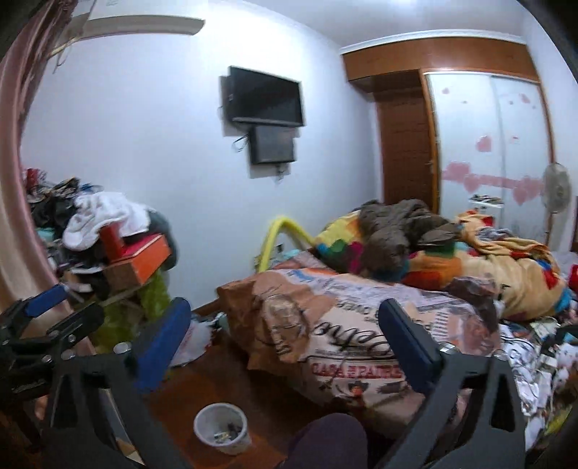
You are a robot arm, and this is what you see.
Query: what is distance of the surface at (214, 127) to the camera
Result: 1.272 metres
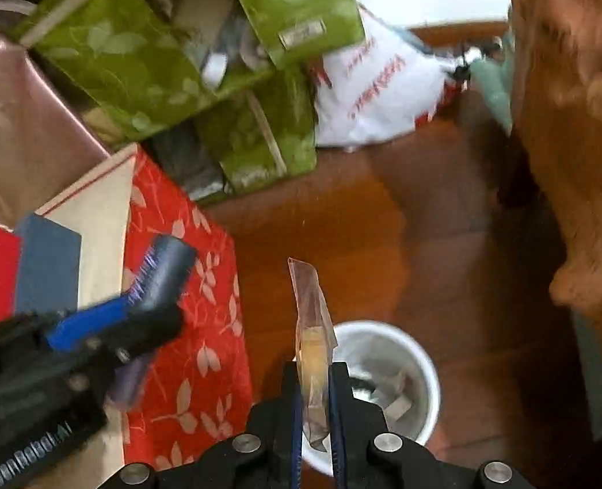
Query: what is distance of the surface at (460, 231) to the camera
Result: 0.608 metres
